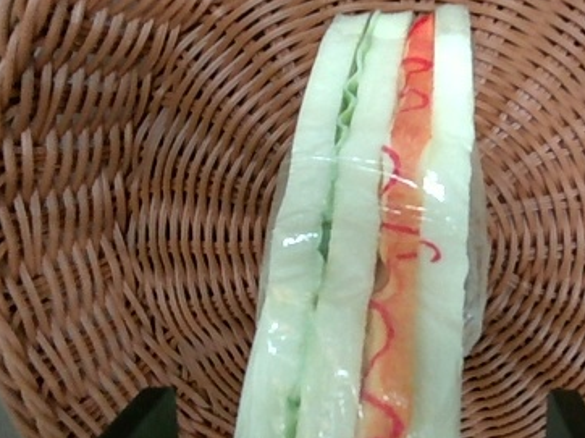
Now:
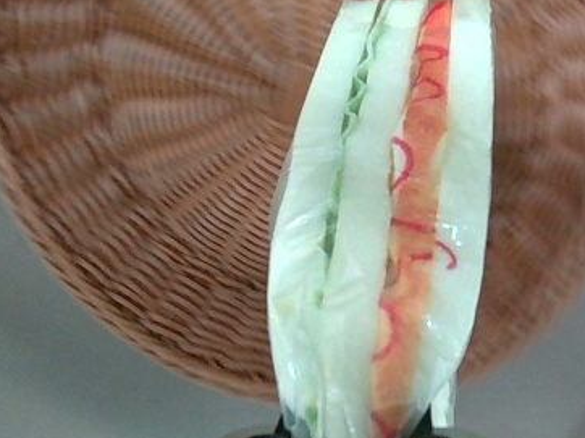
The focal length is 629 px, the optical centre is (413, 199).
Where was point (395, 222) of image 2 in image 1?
moved
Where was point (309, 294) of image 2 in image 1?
moved
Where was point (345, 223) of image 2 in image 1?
moved
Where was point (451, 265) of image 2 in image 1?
moved
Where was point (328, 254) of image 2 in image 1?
moved
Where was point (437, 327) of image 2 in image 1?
moved
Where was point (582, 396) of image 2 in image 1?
out of view
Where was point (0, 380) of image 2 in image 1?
out of view
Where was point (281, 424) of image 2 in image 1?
on the gripper
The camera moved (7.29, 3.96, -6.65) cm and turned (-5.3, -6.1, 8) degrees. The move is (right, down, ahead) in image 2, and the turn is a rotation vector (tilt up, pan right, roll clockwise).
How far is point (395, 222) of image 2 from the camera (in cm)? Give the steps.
Same point in image 1: it moved, so can't triangulate
Depth by eye ≈ 14.3 cm
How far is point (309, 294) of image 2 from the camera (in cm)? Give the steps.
Same point in image 1: it moved, so can't triangulate
Depth by eye ≈ 13.8 cm
